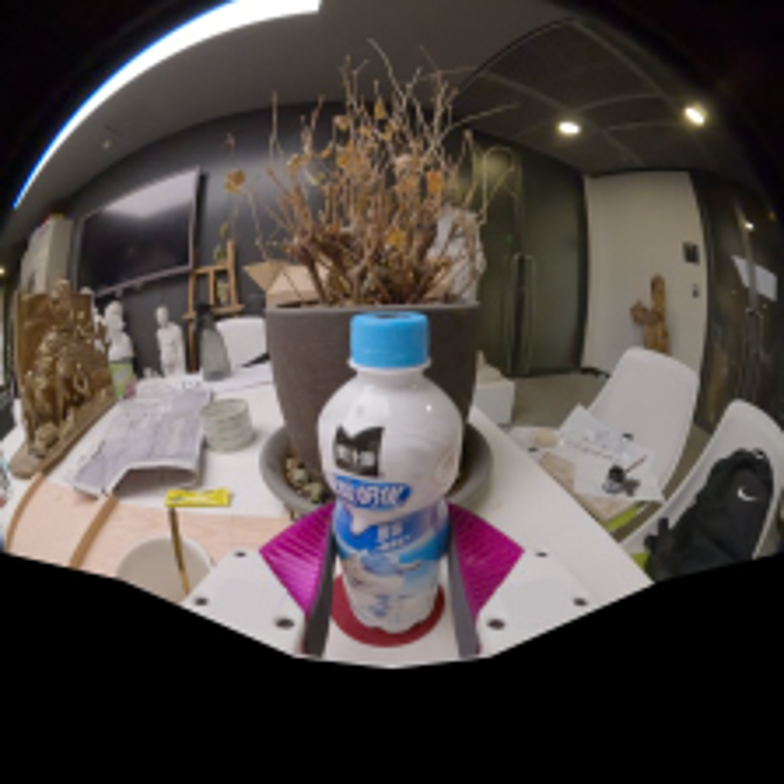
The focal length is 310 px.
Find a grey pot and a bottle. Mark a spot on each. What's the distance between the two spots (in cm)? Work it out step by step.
Grey pot: at (309, 348), depth ≈ 23.2 cm
Bottle: at (390, 442), depth ≈ 9.5 cm
Difference across the image ≈ 8.2 cm
Depth difference = 23.2 − 9.5 = 13.7 cm
Total distance = √(difference across the image² + depth difference²) = √(8.2² + 13.7²) = 16.0 cm
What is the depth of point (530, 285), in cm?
283.8
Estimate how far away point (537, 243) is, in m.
2.736
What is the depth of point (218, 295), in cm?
200.3
